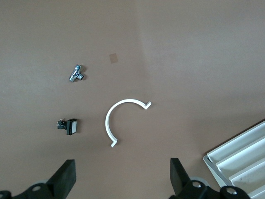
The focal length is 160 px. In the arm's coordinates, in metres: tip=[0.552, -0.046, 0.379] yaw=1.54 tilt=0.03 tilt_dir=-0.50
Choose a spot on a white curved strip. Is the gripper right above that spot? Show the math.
White curved strip: pixel (107, 120)
Spot straight below the gripper: (132, 106)
Gap right in the image ≈ -0.084 m
Gap up in the image ≈ -0.044 m
Image right, in the arm's axes = (cos(yaw), sin(yaw)) = (cos(1.54), sin(1.54)) = (0.031, 1.000)
Image up, in the arm's axes = (-sin(yaw), cos(yaw)) = (-1.000, 0.031)
Move = gap right · image right + gap up · image up = -0.084 · (0.031, 1.000) + (-0.044) · (-1.000, 0.031) = (0.041, -0.085) m
Goal = tip + move = (0.552, -0.046) + (0.041, -0.085) = (0.593, -0.131) m
Distance to move = √(0.041² + (-0.085)²) = 0.094 m
Lined up (within 0.02 m)? 0.094 ≥ 0.02, so no
